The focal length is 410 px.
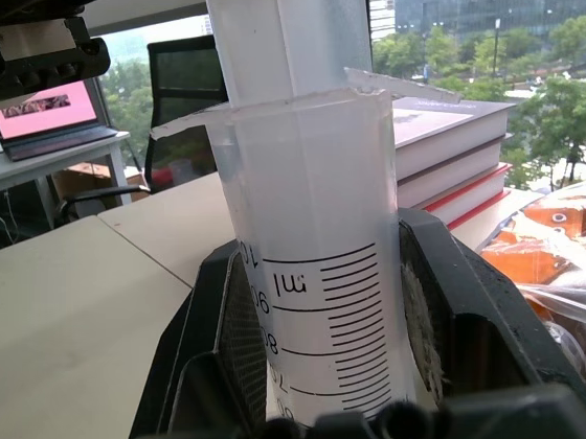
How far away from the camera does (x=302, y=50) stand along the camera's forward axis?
0.074m

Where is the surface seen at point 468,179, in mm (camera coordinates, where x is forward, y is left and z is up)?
(443, -186, 43)

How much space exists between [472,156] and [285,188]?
1.308ft

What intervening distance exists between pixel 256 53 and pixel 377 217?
3.8cm

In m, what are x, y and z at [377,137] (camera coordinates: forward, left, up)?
(0.077, -0.016, 0.015)

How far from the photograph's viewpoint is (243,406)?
67 millimetres

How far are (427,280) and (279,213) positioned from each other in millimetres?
29

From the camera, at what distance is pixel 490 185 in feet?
1.515

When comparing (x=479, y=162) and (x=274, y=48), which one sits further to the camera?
(x=479, y=162)

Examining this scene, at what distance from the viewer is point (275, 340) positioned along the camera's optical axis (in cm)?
8.9

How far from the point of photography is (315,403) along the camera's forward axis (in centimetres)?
9.1

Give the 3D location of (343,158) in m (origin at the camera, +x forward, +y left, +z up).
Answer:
(0.075, -0.009, 0.011)

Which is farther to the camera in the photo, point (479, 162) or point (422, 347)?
point (479, 162)

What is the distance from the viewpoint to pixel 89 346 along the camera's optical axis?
330 mm

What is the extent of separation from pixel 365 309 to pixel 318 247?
0.71 inches

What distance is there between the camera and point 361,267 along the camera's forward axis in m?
0.082

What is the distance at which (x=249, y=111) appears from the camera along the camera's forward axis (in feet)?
0.241

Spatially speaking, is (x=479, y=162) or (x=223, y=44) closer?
(x=223, y=44)

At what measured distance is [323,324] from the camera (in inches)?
3.32

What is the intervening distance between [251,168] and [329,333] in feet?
0.122

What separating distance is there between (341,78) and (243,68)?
0.018m
